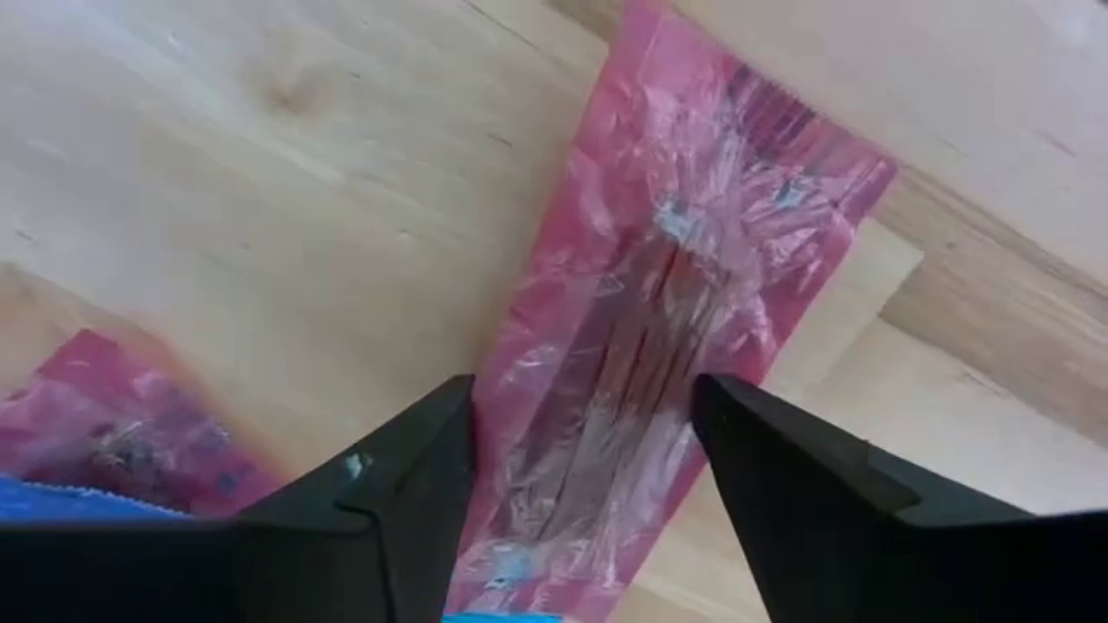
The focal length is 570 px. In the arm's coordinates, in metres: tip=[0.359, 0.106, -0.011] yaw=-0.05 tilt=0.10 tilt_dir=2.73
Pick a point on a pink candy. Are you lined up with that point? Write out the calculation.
Pink candy: at (667, 329)
Where the gripper would land: (603, 404)
Offset right in the picture ≈ 0.011 m
Offset up in the picture ≈ 0.018 m
Picture right, in the arm's axes = (cos(yaw), sin(yaw)) = (cos(-0.05), sin(-0.05)) = (0.999, -0.050)
Picture up, in the arm's axes = (-sin(yaw), cos(yaw)) = (0.050, 0.999)
Move = offset right × picture right + offset up × picture up = 0.011 × (0.999, -0.050) + 0.018 × (0.050, 0.999) = (0.012, 0.017) m
Goal = tip + move = (0.359, 0.106) + (0.012, 0.017) = (0.371, 0.123) m
Distance to move = √(0.012² + 0.017²) = 0.021 m
Lined up (within 0.02 m)? 0.021 ≥ 0.02, so no
